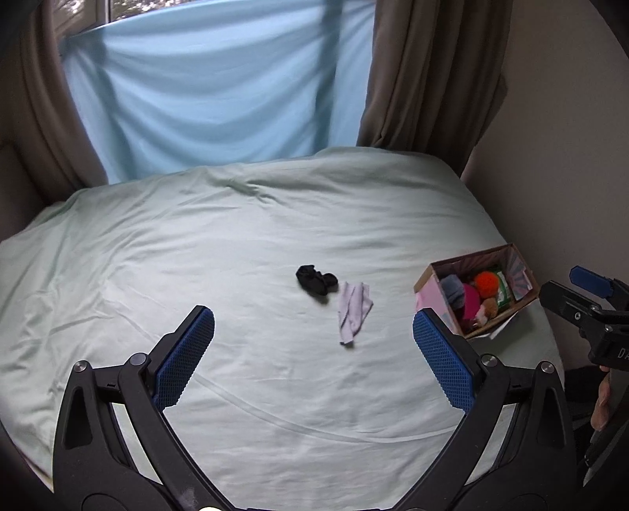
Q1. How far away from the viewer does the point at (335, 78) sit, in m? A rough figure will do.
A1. 0.81 meters

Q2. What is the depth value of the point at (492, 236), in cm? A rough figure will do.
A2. 64 centimeters

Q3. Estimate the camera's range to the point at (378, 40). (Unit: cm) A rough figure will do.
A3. 55 centimeters

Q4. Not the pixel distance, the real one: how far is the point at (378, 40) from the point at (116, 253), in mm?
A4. 1022 millimeters

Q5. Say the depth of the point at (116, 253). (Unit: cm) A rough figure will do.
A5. 51 centimeters

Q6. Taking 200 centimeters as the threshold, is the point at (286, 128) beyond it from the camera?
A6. No

